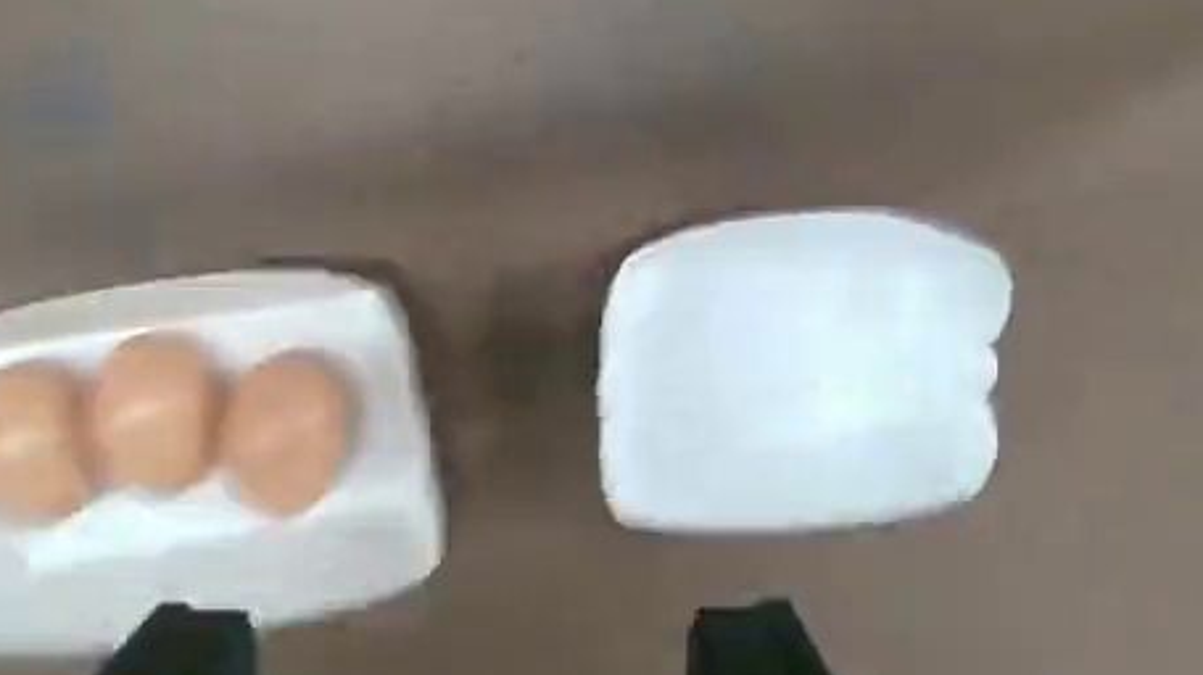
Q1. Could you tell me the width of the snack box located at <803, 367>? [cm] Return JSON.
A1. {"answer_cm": 14.7}

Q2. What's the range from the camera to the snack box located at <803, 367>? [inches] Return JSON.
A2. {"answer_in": 14.4}

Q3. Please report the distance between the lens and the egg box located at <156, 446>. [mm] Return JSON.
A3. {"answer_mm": 338}

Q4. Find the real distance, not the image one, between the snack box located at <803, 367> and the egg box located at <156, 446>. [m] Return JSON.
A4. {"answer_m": 0.225}

